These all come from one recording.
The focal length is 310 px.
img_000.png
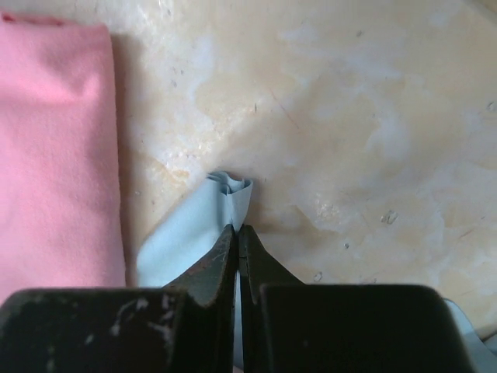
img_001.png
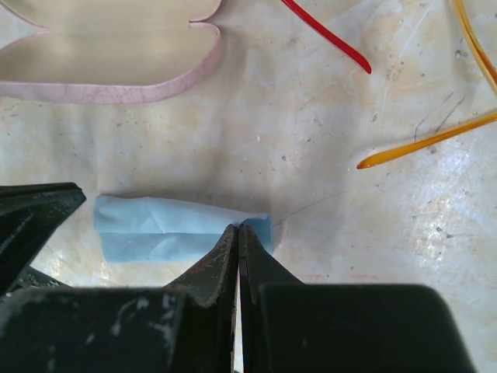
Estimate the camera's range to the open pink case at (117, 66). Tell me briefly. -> About 199 mm from the camera.
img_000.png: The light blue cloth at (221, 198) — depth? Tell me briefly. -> 143 mm from the camera.
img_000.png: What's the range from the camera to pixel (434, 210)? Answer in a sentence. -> The depth is 141 mm.
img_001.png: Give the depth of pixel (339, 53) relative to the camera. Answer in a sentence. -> That's 150 mm.
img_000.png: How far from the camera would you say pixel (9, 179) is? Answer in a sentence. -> I'd say 124 mm.
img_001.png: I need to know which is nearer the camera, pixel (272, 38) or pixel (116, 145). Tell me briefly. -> Pixel (272, 38), I think.
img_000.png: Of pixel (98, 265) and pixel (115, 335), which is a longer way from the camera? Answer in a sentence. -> I'd go with pixel (98, 265).
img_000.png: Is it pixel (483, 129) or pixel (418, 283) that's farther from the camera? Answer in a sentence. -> The more distant is pixel (418, 283).
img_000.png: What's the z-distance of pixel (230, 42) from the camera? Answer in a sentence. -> It's 127 mm away.
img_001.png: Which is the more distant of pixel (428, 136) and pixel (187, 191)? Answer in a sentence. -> Pixel (187, 191) is farther.
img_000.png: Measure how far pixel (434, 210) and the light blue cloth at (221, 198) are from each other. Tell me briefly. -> ~100 mm
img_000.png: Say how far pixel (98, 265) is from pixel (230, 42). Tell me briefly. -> ~116 mm
